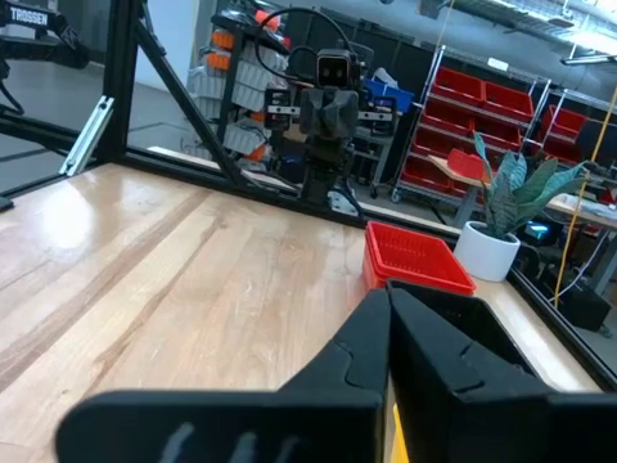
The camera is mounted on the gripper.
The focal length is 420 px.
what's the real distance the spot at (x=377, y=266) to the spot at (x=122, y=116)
about 52 centimetres

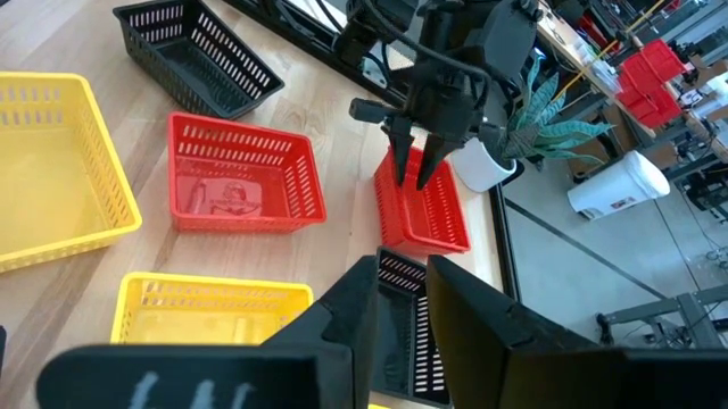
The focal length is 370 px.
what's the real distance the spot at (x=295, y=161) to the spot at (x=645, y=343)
about 303 centimetres

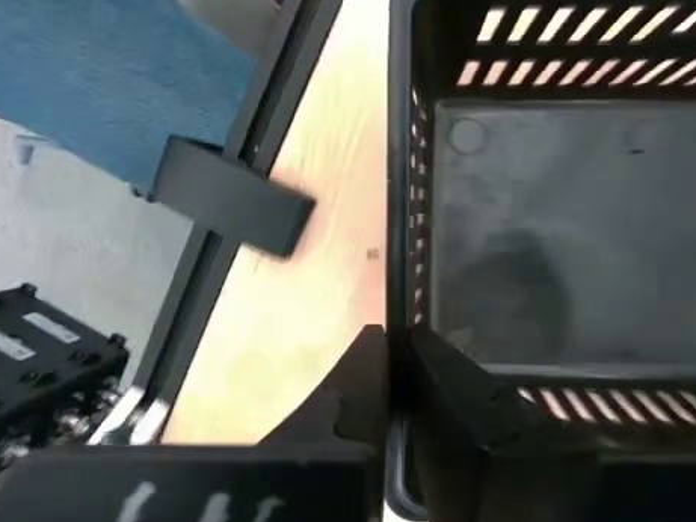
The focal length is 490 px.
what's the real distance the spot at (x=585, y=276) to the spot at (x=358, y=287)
about 7 centimetres

